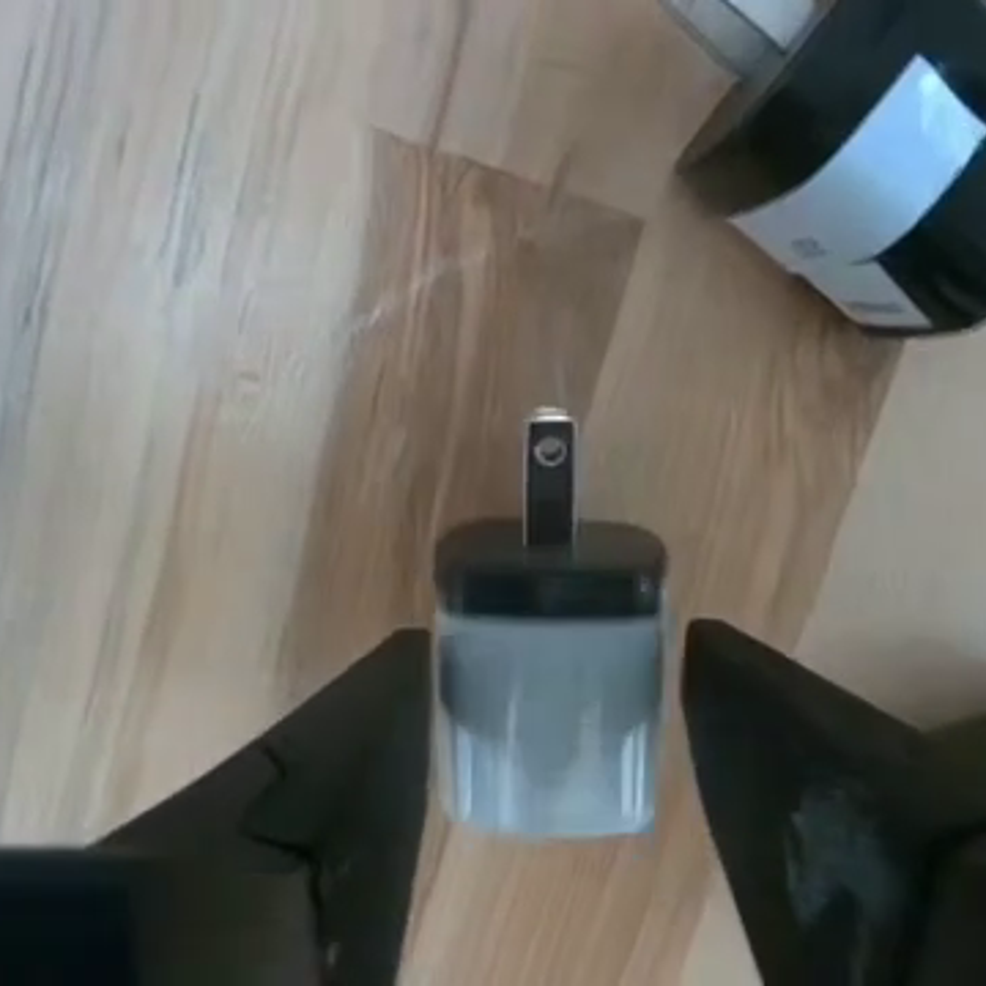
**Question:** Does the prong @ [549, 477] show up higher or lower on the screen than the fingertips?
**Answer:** Higher

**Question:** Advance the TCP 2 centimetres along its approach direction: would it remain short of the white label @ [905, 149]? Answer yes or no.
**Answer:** No

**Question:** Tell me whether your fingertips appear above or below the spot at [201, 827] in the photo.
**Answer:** Above

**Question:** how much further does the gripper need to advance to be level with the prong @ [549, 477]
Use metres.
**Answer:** Around 0.008 metres

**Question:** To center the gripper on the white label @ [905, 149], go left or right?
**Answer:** Right

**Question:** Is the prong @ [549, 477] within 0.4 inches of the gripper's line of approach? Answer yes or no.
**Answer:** No

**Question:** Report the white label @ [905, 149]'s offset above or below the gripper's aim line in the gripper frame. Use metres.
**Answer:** 0.059 metres up

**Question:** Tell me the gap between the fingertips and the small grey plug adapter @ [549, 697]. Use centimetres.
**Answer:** Around 0.8 centimetres

